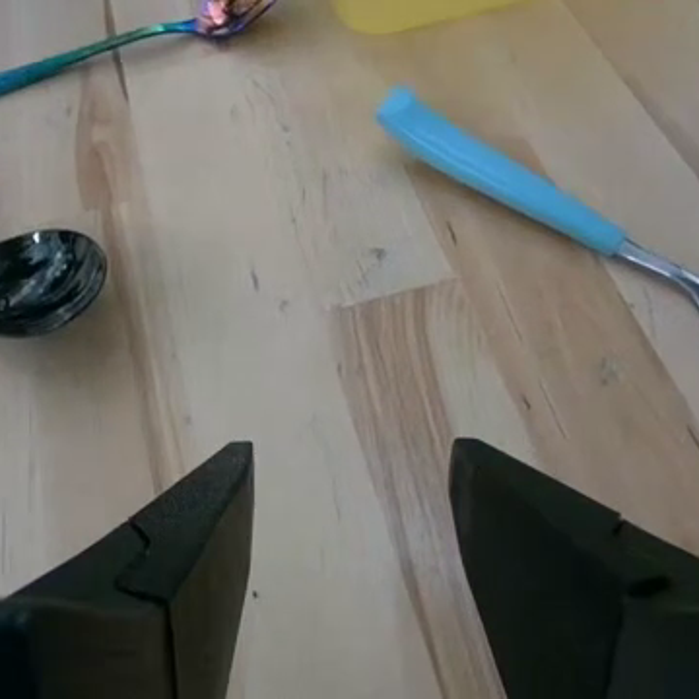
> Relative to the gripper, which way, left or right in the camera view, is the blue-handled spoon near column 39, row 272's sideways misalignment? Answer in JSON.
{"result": "left"}
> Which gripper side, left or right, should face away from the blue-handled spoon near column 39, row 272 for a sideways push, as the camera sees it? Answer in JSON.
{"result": "right"}
